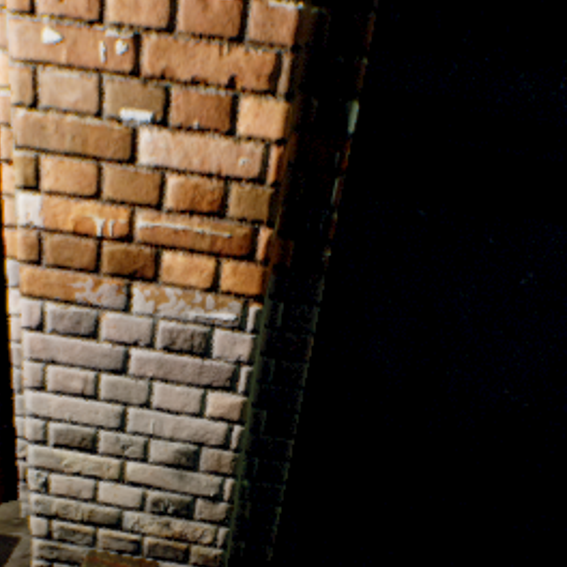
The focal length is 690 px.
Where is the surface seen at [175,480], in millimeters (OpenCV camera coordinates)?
(-334, 598, 1995)

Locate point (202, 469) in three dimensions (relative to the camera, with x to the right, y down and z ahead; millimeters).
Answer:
(-245, 558, 1979)

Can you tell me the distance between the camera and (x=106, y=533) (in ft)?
6.81

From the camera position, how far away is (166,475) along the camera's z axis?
1992mm

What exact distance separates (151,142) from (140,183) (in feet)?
0.32

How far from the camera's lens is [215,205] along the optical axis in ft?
5.73

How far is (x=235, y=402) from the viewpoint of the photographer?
1.90 metres

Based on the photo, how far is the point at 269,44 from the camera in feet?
5.38

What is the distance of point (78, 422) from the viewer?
195cm

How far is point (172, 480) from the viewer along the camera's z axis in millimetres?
1996

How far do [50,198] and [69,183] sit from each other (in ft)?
0.22

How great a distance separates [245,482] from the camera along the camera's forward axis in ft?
7.59

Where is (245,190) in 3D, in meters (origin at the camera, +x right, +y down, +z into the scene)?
(-0.10, -0.20, 1.73)

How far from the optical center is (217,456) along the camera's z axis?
1.96 metres
